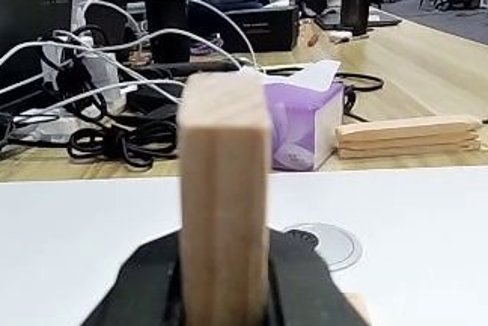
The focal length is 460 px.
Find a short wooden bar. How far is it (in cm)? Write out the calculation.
Pixel: (226, 215)
Edge pixels: (184, 309), (264, 309)
Size in pixels = 264 − 184 = 80 px
True size ≈ 1.2 cm
Distance from the camera = focal length × true size ÷ size in pixels = 460 × 1.2 ÷ 80 = 6.9 cm
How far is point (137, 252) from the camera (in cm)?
7.9
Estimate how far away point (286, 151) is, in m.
0.377
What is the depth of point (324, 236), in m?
0.262
